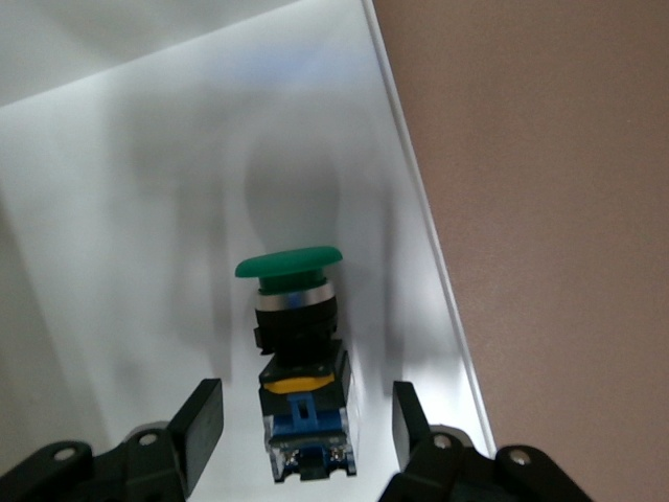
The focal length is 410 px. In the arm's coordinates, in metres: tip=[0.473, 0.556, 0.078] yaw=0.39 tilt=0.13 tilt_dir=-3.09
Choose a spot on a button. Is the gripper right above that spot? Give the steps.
Button: at (295, 350)
Going straight down, the gripper lands at: (310, 399)
Error right in the picture ≈ -0.001 m
Error up in the picture ≈ 0.027 m
Picture right, in the arm's axes = (cos(yaw), sin(yaw)) = (cos(0.39), sin(0.39)) = (0.925, 0.380)
Picture up, in the arm's axes = (-sin(yaw), cos(yaw)) = (-0.380, 0.925)
Move = error right * picture right + error up * picture up = -0.001 * (0.925, 0.380) + 0.027 * (-0.380, 0.925) = (-0.011, 0.025) m
New position = tip + move = (0.473, 0.556) + (-0.011, 0.025) = (0.462, 0.581) m
Distance to move = sqrt((-0.011)^2 + 0.025^2) = 0.027 m
Lined up (within 0.02 m)? 0.027 >= 0.02, so no
